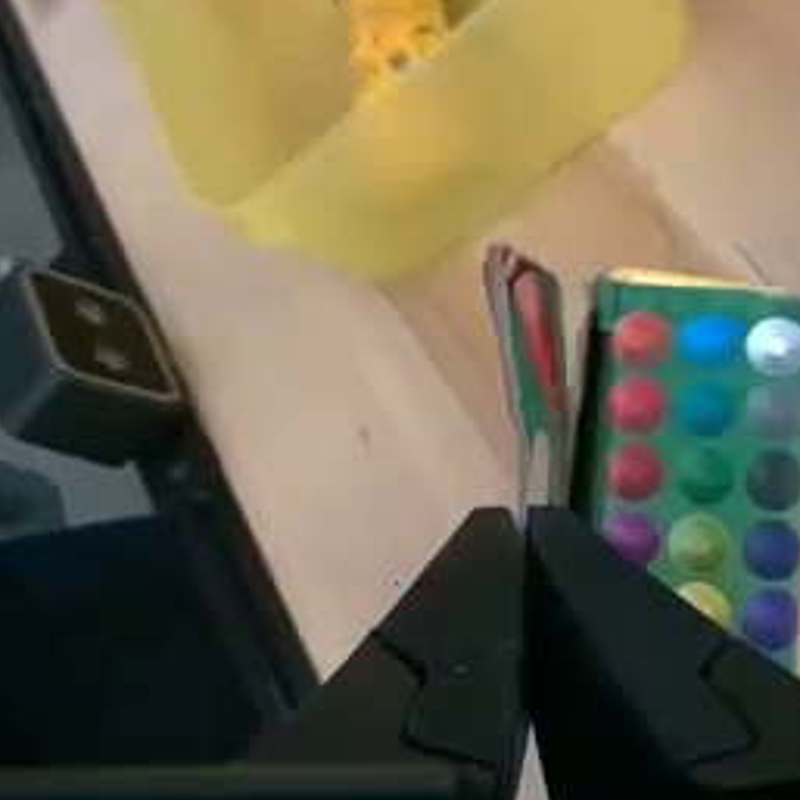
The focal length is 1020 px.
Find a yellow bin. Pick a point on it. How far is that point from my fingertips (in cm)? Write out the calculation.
Where the fingertips would meet: at (547, 572), depth ~ 10.9 cm
Yellow bin: at (356, 182), depth ~ 23.3 cm
Forward = object depth - fingertip depth = 23.3 - 10.9 = 12.4 cm
Right of the fingertips ~ -3.2 cm
Down from the fingertips ~ -6.9 cm
Straight-line distance = sqrt(forward**2 + right**2 + down**2) = sqrt(12.4**2 + (-3.2)**2 + (-6.9)**2) = 14.5 cm
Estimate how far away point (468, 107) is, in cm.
23.0
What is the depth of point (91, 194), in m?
0.351
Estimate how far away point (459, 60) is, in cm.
21.6
